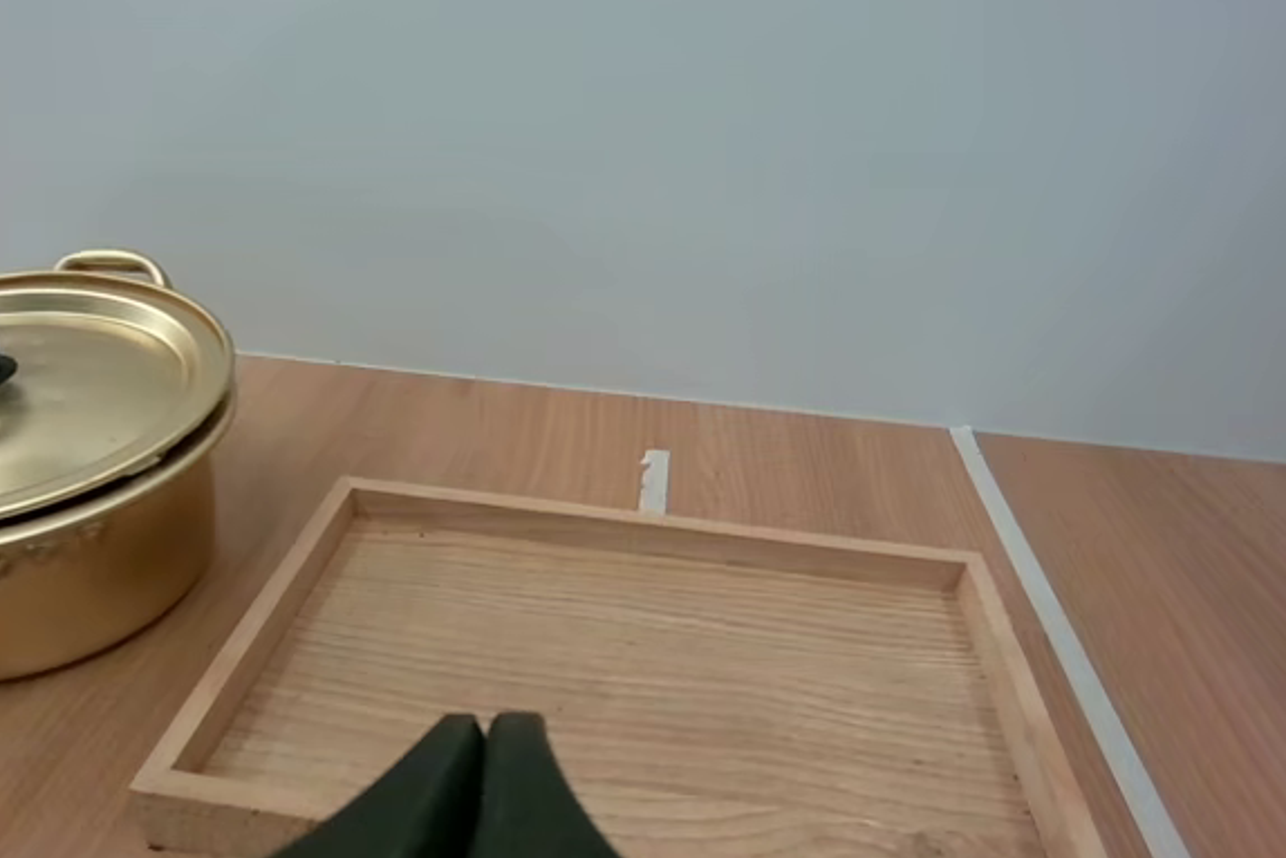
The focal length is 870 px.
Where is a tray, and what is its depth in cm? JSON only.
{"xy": [798, 722], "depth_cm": 28.4}
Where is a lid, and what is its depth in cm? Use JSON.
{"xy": [23, 390], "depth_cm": 29.4}
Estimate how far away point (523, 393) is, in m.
0.48
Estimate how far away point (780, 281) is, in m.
0.44
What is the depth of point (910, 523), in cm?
39.9
